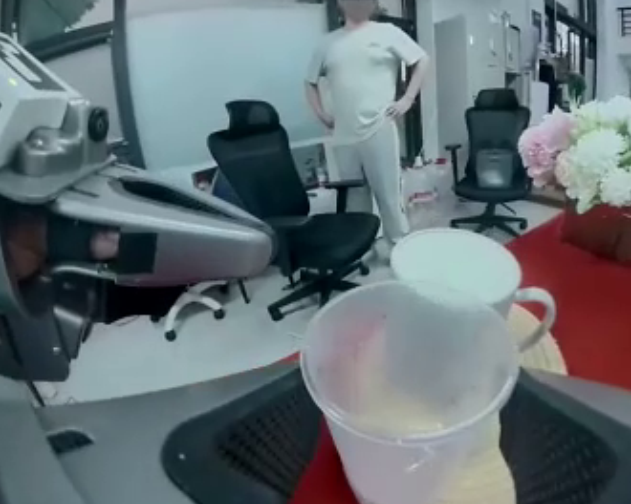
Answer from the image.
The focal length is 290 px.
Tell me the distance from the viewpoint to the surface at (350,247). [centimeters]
130.9 cm.
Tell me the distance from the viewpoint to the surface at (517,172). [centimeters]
157.1 cm.
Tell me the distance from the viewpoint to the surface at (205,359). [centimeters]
154.7 cm.
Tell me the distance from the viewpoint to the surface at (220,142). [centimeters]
129.3 cm.
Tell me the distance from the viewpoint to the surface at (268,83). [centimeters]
226.7 cm.
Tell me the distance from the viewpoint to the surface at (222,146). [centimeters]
130.0 cm.
